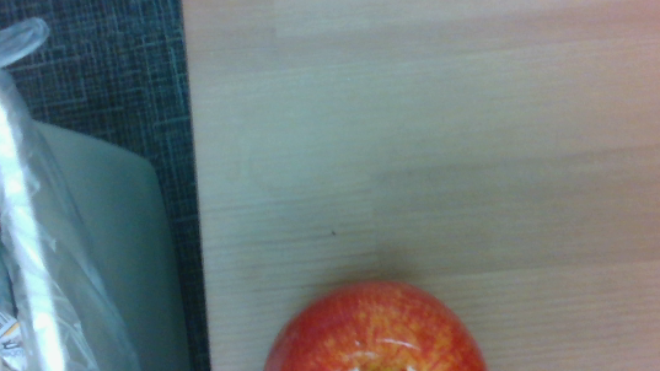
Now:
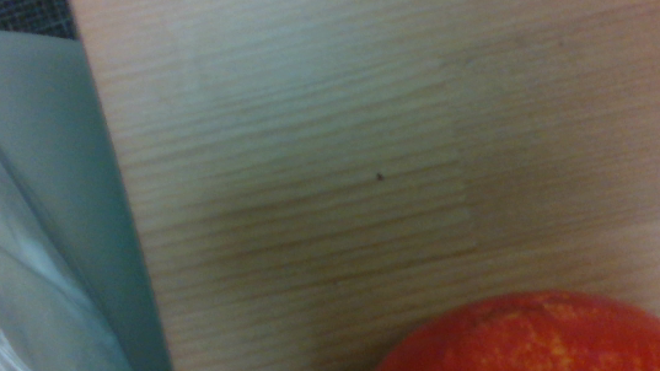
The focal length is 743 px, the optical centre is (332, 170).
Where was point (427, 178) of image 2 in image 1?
[357, 236]
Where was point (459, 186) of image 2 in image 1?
[373, 242]
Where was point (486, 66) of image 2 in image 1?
[392, 184]
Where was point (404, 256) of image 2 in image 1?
[341, 276]
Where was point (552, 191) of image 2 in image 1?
[419, 251]
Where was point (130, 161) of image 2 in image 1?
[206, 208]
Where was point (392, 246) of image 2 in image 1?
[335, 270]
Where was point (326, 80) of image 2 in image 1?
[312, 180]
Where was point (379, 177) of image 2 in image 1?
[333, 233]
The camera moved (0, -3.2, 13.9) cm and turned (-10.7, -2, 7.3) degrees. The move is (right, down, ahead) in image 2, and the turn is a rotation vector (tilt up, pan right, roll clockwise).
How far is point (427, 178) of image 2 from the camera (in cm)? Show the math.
Same point in image 1: (357, 236)
Lens distortion: small
Corrected for the turn = (357, 236) rotated by (10.7, 2, -7.3) degrees = (382, 92)
Disparity in y = 92 - 178 = -86 px
Pixels from centre = 92 - 170 = -78 px
Depth = (focal length · move down - pixels from centre · move ahead) / disparity = (743 · (-3.2) - (-78) · 13.9) / (-86) = (-2377.6 - (-1084.2)) / (-86) = -1293.4 / (-86) = 15.0 cm
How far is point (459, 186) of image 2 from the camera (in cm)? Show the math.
Same point in image 1: (373, 242)
Lens distortion: small
Corrected for the turn = (373, 242) rotated by (10.7, 2, -7.3) degrees = (399, 96)
Disparity in y = 96 - 186 = -90 px
Pixels from centre = 96 - 170 = -74 px
Depth = (focal length · move down - pixels from centre · move ahead) / disparity = (743 · (-3.2) - (-74) · 13.9) / (-90) = (-2377.6 - (-1028.6)) / (-90) = -1349 / (-90) = 15.0 cm
